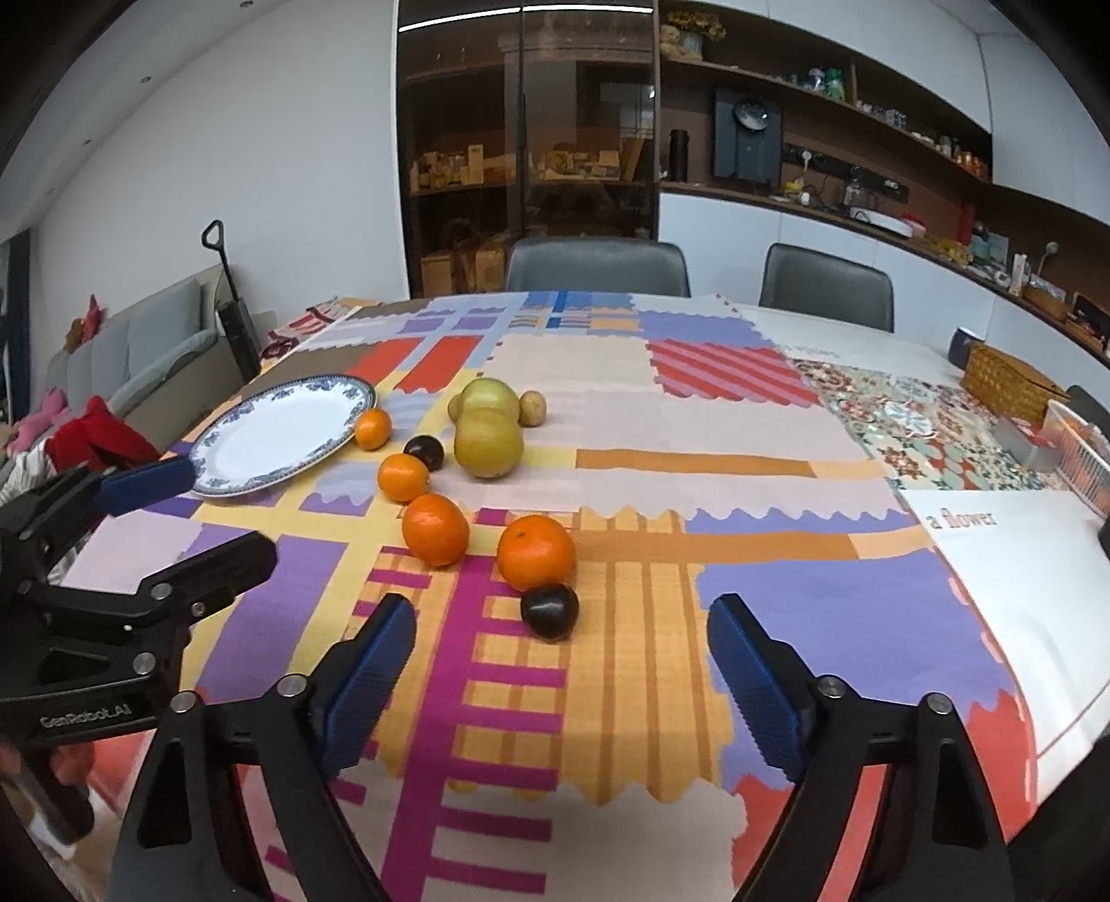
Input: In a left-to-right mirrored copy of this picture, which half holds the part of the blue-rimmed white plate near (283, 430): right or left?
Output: right
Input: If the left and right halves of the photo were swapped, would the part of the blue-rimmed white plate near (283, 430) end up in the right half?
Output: yes
